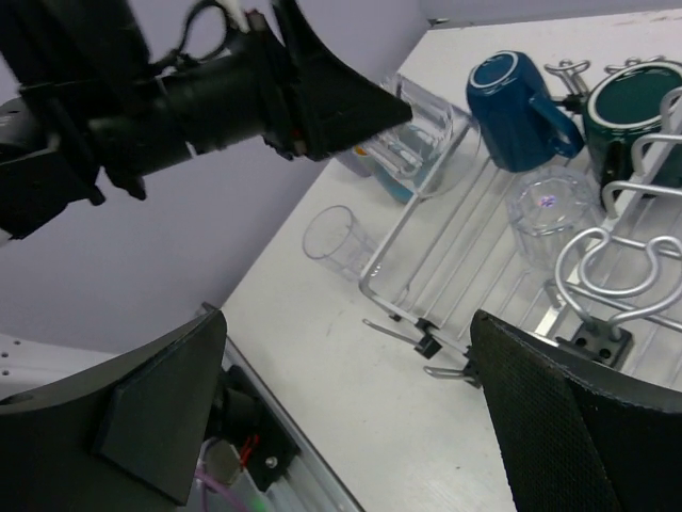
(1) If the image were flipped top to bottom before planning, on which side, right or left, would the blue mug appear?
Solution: right
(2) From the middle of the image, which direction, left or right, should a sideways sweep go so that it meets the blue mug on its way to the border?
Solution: right
